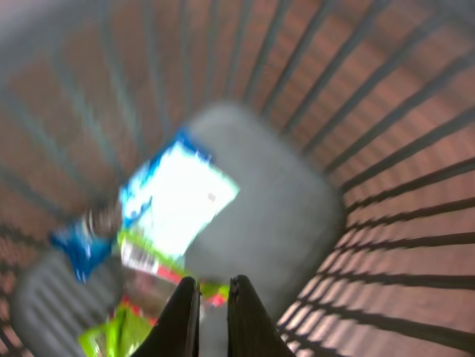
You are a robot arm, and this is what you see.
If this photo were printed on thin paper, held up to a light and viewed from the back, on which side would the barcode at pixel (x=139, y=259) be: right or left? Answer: right
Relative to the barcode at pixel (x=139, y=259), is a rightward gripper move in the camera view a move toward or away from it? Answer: away from
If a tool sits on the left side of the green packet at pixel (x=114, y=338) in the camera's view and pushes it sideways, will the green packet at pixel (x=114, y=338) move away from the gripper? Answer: no
